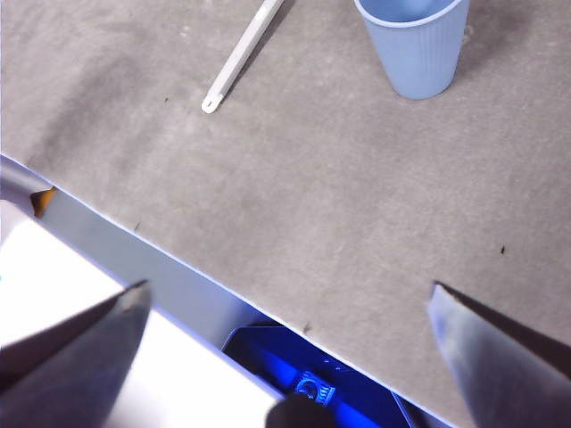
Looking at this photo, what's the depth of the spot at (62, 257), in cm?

The z-distance from the camera to the spot at (62, 257) is 45.3 centimetres.

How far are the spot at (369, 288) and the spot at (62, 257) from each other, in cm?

The Euclidean distance from the spot at (369, 288) to the spot at (62, 257) measures 34.5 centimetres.

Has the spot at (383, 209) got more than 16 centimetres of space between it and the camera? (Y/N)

Y

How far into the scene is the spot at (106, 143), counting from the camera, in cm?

From the viewpoint of this photo, the spot at (106, 143) is 49.4 centimetres away.

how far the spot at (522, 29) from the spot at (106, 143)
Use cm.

In the real scene, the spot at (522, 29) and the spot at (106, 143) are separated by 45.6 centimetres, point to point.

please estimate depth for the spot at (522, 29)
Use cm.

From the look of it, the spot at (522, 29) is 35.0 centimetres from the camera.

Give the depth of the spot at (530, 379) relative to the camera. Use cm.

The image puts the spot at (530, 379) at a depth of 7.3 centimetres.

